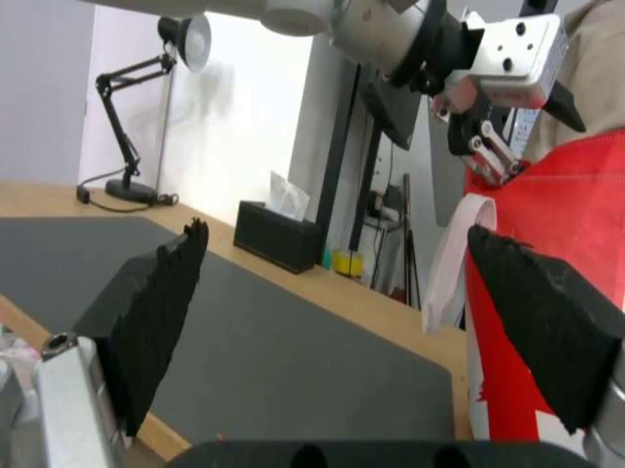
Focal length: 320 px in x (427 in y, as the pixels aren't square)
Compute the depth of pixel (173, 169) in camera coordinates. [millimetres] 1171 millimetres
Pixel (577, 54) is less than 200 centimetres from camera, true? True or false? true
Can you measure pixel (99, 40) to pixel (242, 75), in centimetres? 66.9 centimetres
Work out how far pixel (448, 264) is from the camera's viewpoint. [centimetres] 29.5 centimetres
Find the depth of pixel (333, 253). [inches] 52.3 inches
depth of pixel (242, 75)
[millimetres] 1029 millimetres
